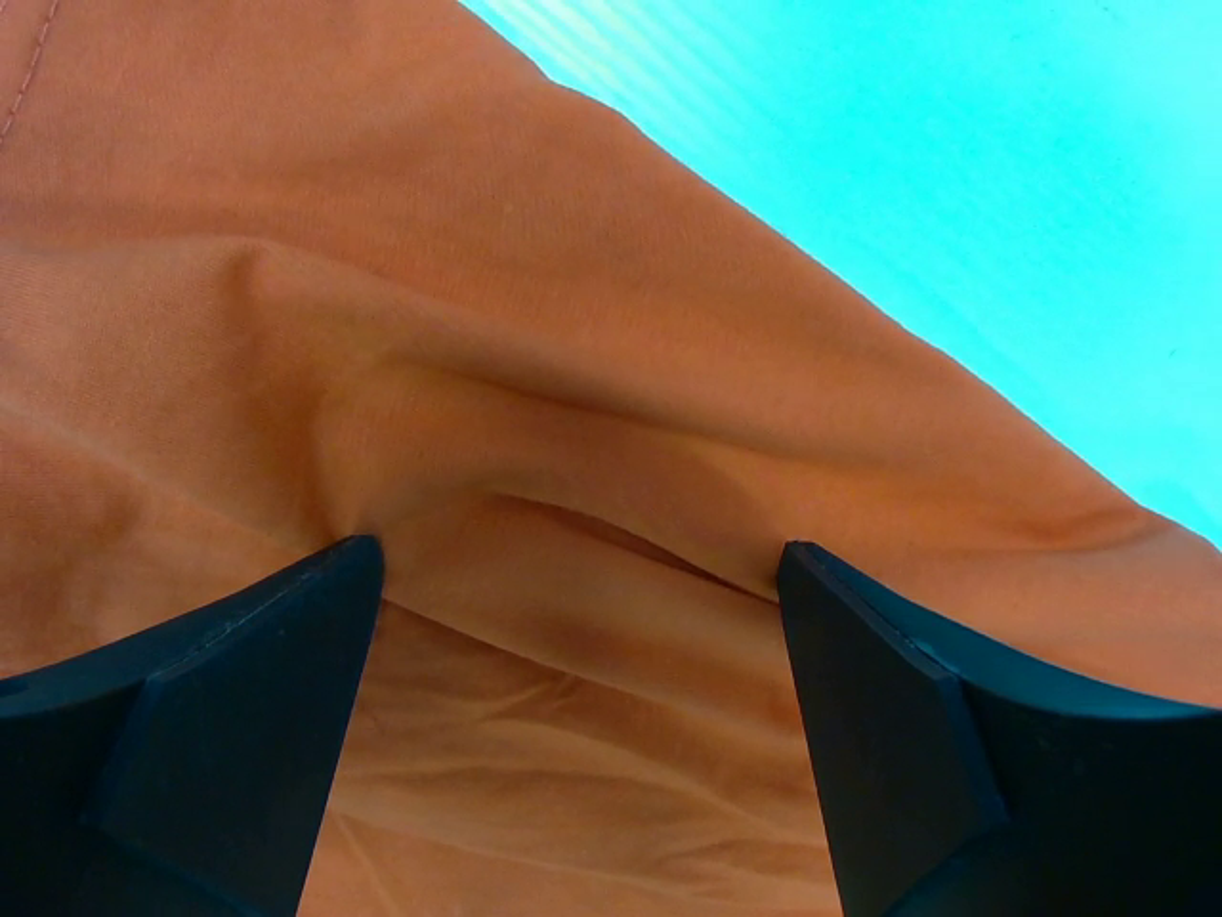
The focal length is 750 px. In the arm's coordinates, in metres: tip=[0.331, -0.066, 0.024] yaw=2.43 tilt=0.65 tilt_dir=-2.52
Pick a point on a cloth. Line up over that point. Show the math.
Cloth: at (340, 277)
Spot straight below the gripper: (574, 551)
Error right in the picture ≈ -0.041 m
Error up in the picture ≈ 0.053 m
Picture right, in the arm's axes = (cos(yaw), sin(yaw)) = (cos(2.43), sin(2.43)) = (-0.757, 0.653)
Picture up, in the arm's axes = (-sin(yaw), cos(yaw)) = (-0.653, -0.757)
Move = error right × picture right + error up × picture up = -0.041 × (-0.757, 0.653) + 0.053 × (-0.653, -0.757) = (-0.004, -0.067) m
Target = tip + move = (0.331, -0.066) + (-0.004, -0.067) = (0.327, -0.133) m
Length of the move = √((-0.004)² + (-0.067)²) = 0.067 m
Lined up to begin with (within 0.02 m)? 0.067 ≥ 0.02, so no
